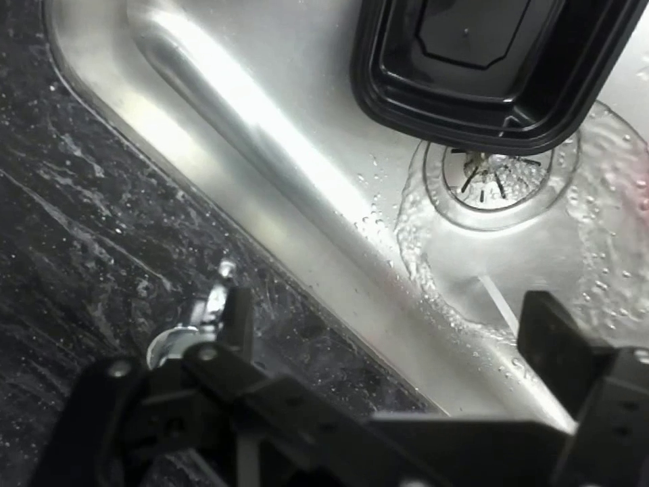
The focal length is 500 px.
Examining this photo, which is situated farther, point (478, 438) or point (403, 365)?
point (403, 365)

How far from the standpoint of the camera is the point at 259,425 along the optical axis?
8.9 centimetres

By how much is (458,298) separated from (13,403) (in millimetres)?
327

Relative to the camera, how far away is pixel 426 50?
33.4 cm

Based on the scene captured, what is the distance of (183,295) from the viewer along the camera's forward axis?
0.837ft

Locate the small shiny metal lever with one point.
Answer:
[215, 304]

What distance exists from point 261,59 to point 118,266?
0.554ft

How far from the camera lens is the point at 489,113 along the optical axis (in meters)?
0.345

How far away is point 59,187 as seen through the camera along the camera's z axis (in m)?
0.227

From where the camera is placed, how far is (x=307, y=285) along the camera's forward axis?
0.272 m

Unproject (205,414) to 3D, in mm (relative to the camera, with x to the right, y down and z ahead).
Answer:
(-27, 39, 111)

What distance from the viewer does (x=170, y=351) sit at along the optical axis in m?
0.232

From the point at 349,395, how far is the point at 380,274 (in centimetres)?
12.6

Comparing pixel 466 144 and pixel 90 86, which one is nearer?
pixel 90 86

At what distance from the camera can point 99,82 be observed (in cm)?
23.0

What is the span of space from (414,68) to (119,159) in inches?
8.23

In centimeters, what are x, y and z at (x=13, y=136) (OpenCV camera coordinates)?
(-13.9, -4.8, 21.5)

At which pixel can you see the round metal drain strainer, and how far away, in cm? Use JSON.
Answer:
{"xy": [494, 187], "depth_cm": 39.1}

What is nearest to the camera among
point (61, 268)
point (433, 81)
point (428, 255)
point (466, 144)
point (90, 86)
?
point (90, 86)
